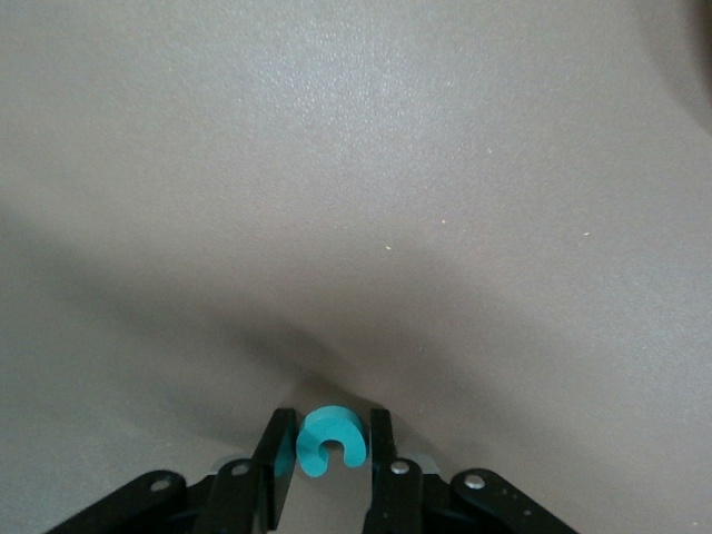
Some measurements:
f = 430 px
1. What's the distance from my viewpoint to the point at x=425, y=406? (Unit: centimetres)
15.8 cm
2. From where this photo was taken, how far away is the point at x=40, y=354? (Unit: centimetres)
15.1 cm
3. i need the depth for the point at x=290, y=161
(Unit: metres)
0.142 m
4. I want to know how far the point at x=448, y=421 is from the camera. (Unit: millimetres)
159 mm
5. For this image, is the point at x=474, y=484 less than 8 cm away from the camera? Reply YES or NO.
NO
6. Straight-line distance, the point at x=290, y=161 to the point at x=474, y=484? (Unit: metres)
0.109 m
